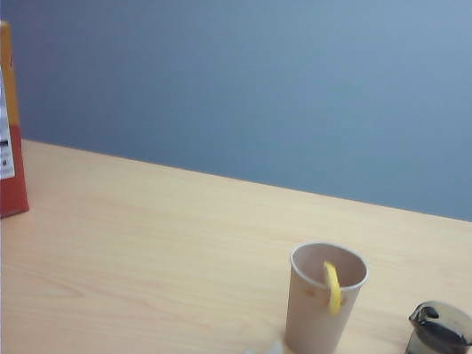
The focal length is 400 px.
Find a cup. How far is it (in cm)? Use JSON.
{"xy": [315, 329], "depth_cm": 36.5}
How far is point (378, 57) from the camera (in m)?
0.653
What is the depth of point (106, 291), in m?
0.427
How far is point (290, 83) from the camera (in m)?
0.680
